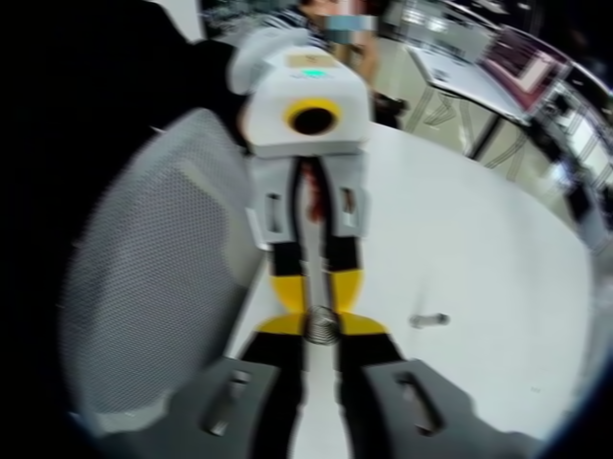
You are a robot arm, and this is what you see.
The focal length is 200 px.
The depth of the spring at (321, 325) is 10.5 cm.
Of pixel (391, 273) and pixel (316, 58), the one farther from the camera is pixel (391, 273).
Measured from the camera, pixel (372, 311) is 21.2 cm away.
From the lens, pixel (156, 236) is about 14.5 cm away.
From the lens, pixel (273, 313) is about 21.2 cm away.
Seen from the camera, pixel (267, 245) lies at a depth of 13.3 cm.
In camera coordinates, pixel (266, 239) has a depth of 13.0 cm.
